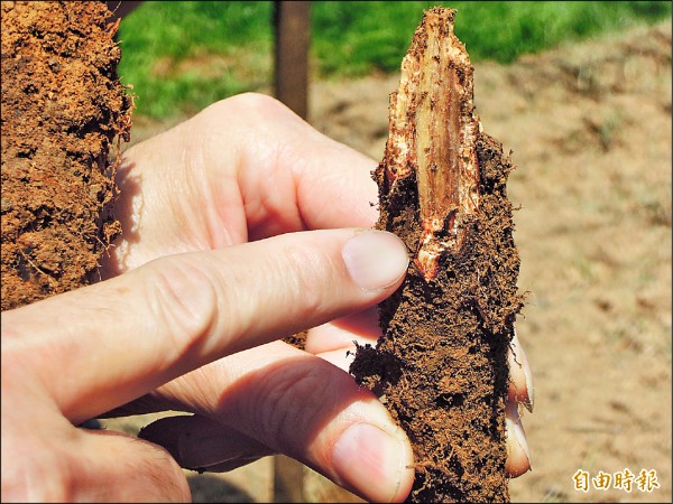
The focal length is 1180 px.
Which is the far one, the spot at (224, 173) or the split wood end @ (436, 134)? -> The spot at (224, 173)
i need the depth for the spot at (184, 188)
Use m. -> 0.35 m
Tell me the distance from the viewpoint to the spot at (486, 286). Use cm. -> 28 cm
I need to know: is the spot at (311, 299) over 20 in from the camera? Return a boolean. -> False
